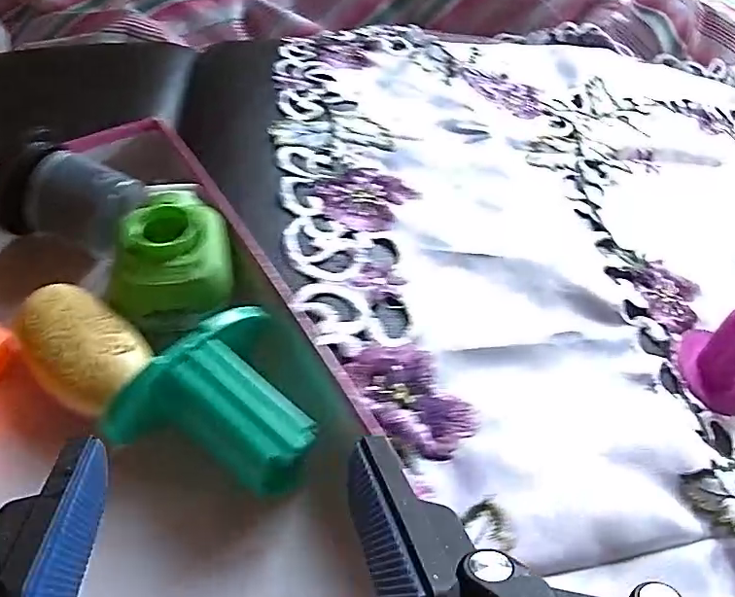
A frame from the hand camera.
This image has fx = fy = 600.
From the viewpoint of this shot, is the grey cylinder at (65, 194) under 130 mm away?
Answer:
no
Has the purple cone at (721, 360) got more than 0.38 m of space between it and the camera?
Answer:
no
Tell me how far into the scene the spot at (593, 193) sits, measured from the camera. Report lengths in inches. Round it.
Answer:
15 in
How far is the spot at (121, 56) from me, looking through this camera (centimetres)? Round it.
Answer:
45 cm
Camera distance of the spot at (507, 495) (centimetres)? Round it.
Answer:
22 cm
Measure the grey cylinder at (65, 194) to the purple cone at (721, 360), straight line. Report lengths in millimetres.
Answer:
339 mm
